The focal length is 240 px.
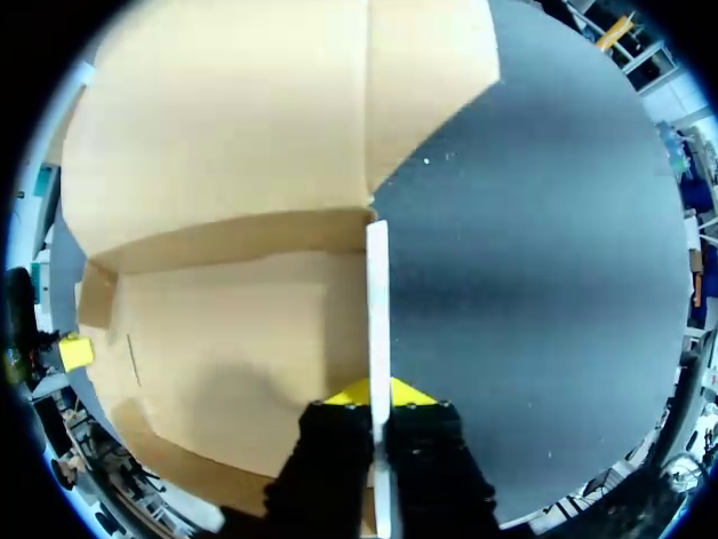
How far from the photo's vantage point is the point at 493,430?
3.86 inches

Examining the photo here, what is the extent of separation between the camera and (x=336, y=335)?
0.103 metres

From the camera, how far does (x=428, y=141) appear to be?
110 millimetres

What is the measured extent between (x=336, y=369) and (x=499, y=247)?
9.8cm

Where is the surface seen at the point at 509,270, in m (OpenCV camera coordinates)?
(0.075, -0.001, 0.103)

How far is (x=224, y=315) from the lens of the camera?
0.107 meters

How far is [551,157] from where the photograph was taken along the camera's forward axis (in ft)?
0.341

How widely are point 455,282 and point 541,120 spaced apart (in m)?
0.137

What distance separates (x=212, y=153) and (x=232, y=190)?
3.5 centimetres

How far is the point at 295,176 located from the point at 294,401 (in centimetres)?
11.1

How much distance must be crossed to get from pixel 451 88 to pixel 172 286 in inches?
8.08

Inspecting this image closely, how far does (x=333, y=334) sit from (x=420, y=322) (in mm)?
40

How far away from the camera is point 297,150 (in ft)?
0.371

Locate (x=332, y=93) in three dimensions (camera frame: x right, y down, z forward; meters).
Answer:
(-0.018, -0.106, 0.115)

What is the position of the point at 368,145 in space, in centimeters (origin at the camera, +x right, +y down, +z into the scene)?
(0.4, -6.4, 11.2)

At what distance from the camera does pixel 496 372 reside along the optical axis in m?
0.100

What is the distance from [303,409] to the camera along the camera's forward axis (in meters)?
0.103

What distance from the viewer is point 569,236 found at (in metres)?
0.101
